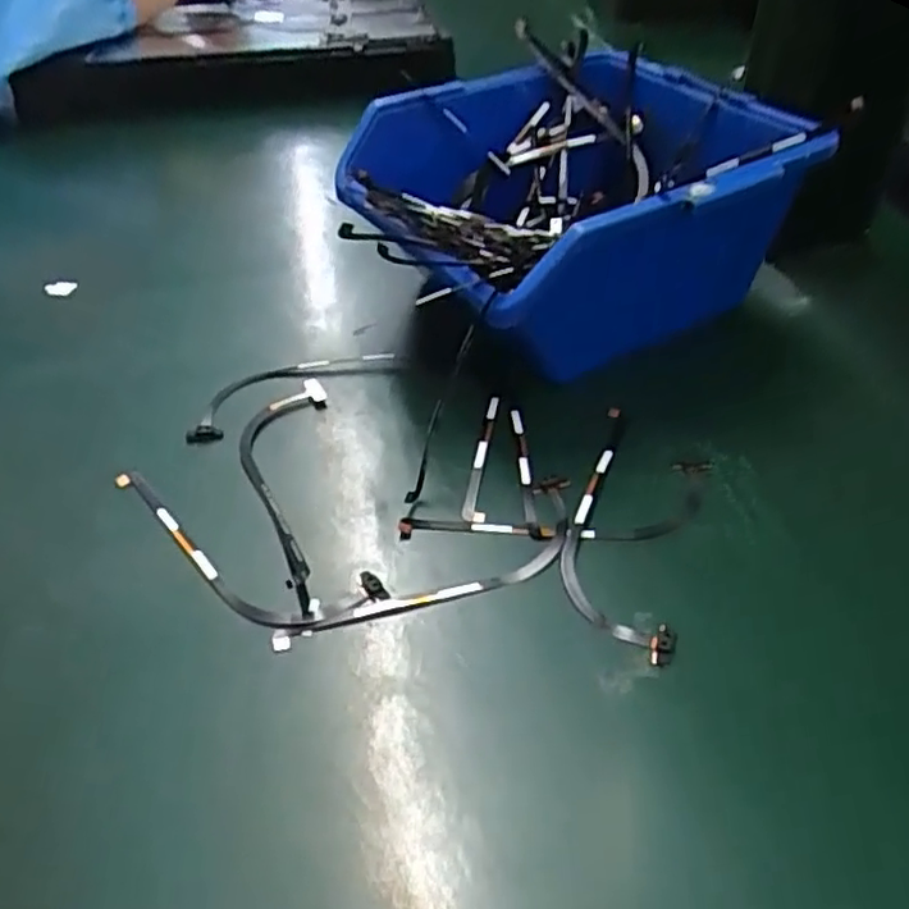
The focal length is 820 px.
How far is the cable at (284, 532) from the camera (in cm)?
22.3
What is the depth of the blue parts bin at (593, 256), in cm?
27.6
